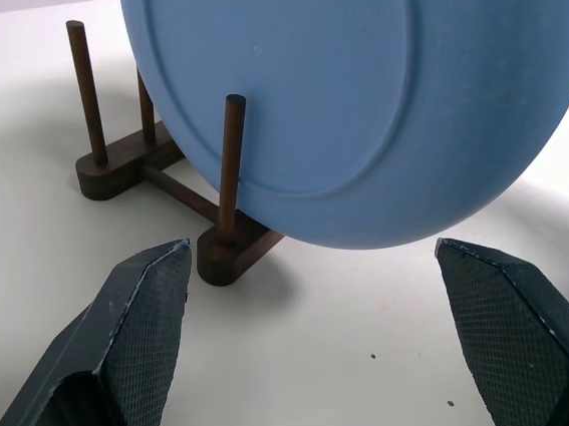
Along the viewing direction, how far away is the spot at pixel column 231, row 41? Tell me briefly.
Approximately 14.5 cm.

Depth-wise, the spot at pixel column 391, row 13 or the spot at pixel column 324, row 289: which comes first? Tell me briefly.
the spot at pixel column 391, row 13

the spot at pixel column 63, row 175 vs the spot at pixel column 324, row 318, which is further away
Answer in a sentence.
The spot at pixel column 63, row 175 is more distant.

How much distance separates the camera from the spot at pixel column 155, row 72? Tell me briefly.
Depth: 18.4 cm.

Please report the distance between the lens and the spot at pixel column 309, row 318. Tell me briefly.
20.6 cm, roughly.

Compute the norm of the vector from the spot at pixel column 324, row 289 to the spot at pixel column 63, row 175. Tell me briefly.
Looks like 18.4 cm.

